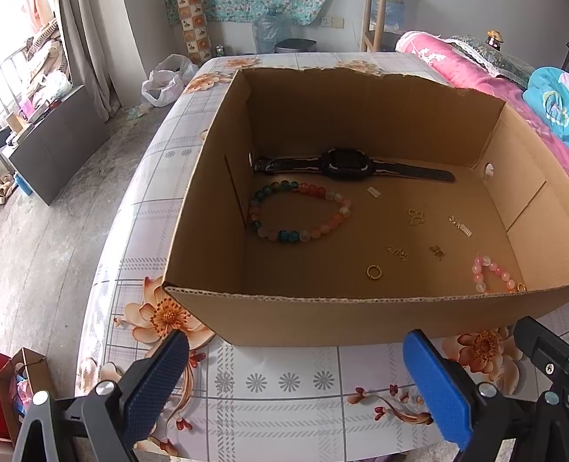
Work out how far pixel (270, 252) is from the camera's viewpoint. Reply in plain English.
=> Measured from the camera, pixel (270, 252) is 0.263 meters away.
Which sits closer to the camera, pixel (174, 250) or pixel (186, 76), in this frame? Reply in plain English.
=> Between pixel (174, 250) and pixel (186, 76), the one that comes first in depth is pixel (174, 250).
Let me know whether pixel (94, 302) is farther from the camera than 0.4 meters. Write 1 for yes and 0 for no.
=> 0
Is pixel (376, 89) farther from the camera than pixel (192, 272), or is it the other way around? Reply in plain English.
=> Given pixel (376, 89) and pixel (192, 272), the farther one from the lens is pixel (376, 89).
